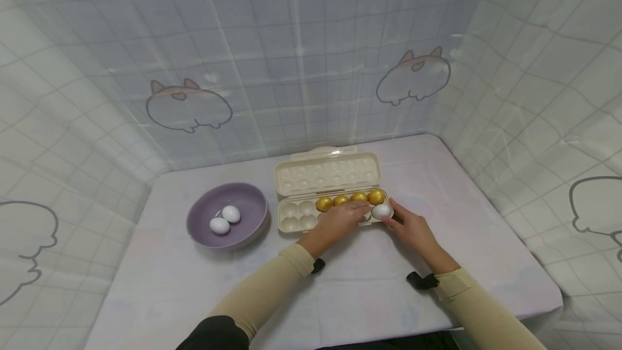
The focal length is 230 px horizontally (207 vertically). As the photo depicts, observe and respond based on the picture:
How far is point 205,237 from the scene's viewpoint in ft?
1.948

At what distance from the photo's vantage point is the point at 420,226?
20.15 inches

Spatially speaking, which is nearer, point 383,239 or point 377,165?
point 383,239

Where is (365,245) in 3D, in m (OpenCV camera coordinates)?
(0.117, 0.196, 0.570)

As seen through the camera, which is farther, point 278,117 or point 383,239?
point 278,117

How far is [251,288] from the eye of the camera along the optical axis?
385 mm

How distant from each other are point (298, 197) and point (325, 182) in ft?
0.304

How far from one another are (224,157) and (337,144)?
39.6 centimetres

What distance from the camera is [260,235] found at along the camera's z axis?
1.948 ft

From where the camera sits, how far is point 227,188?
0.620 metres

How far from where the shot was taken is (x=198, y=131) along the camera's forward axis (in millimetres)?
665

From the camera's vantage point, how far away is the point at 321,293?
1.664 ft

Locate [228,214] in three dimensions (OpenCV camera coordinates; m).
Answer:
(-0.246, 0.118, 0.613)

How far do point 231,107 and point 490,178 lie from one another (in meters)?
0.728

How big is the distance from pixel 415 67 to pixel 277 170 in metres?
0.475

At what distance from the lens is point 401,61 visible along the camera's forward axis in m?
0.567

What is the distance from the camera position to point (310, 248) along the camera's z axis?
1.549ft

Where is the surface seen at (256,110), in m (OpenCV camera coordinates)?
(-0.177, -0.201, 0.632)

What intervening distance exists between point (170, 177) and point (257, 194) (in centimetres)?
39.2

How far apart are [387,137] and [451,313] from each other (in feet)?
1.900

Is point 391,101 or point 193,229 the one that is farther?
point 391,101
